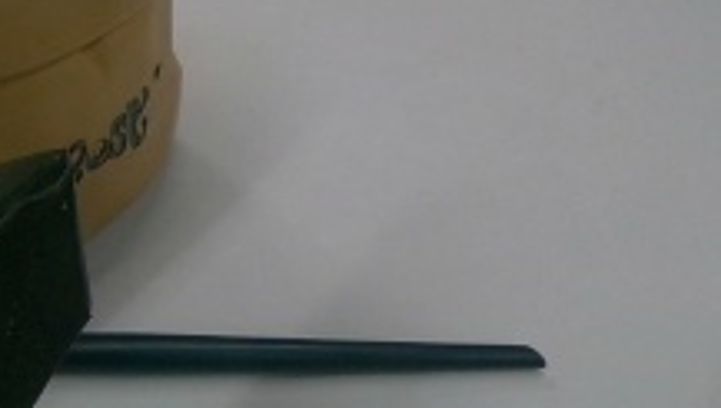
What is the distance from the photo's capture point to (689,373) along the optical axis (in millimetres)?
178

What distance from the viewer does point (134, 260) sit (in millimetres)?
170

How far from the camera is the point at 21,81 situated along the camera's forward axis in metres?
0.121

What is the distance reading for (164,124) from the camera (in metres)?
0.170

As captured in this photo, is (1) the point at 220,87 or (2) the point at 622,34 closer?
(1) the point at 220,87

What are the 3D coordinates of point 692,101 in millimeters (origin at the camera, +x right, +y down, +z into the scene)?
(114, -36, 246)

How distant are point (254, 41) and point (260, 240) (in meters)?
0.076

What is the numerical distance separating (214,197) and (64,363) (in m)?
0.054

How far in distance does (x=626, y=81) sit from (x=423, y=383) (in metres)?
0.140

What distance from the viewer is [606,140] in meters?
0.225

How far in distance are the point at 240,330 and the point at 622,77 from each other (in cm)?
16.2

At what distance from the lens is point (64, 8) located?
119 mm

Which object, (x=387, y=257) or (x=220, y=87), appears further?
(x=220, y=87)

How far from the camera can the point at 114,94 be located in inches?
5.59

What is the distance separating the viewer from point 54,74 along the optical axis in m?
0.125

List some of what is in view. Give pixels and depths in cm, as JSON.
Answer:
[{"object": "dark pen", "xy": [304, 353], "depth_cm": 15.9}]

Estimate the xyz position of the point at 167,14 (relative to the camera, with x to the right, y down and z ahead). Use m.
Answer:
(-0.041, -0.041, 0.153)

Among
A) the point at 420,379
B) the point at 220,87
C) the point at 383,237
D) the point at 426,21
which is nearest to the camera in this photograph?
the point at 420,379
